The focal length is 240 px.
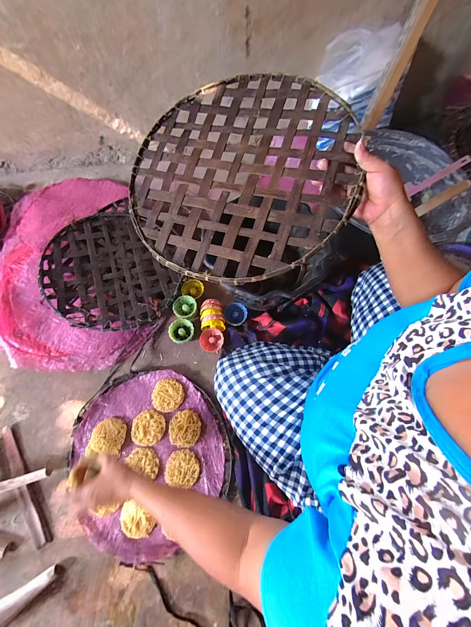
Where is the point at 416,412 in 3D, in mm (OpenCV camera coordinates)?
(149, 81, 198)

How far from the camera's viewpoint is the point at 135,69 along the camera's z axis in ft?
2.239

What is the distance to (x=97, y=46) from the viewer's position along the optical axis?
624 millimetres

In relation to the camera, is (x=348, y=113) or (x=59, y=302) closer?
(x=348, y=113)

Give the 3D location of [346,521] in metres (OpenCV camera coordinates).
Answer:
(0.084, 0.159, 0.183)

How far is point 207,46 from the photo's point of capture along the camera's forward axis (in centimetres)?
65.9

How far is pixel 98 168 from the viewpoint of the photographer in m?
0.883

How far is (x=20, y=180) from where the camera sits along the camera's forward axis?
88.1 centimetres

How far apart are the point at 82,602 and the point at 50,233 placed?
85.2 cm

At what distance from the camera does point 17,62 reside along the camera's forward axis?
623 mm

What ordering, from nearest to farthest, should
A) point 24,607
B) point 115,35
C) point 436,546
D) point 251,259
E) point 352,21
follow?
point 436,546 → point 251,259 → point 24,607 → point 115,35 → point 352,21

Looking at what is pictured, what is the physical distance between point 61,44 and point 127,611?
4.207 feet

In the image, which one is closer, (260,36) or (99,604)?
(99,604)

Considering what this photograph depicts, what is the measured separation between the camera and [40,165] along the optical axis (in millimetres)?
856

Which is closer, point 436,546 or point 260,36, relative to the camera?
point 436,546

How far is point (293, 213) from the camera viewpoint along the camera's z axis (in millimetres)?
359

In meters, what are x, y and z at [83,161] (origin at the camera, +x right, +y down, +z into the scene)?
(-0.548, -0.550, 0.869)

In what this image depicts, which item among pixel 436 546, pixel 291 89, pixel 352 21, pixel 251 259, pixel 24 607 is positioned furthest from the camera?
pixel 352 21

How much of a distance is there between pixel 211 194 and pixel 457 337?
0.373m

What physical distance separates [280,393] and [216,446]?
0.229 m

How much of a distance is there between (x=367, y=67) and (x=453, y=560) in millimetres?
1010

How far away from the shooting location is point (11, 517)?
509mm

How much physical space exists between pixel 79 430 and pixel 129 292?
0.350m
